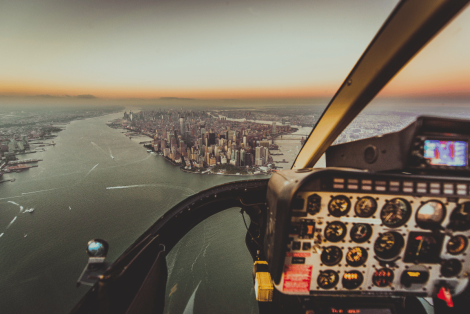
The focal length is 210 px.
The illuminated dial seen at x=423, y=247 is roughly 9.3 centimeters across.
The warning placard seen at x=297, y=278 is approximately 7.3 centimeters in width.
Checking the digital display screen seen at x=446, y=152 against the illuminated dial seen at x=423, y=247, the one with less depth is the digital display screen.
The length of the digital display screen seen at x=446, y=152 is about 8.0 centimeters.
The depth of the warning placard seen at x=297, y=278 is 45.5 centimeters.
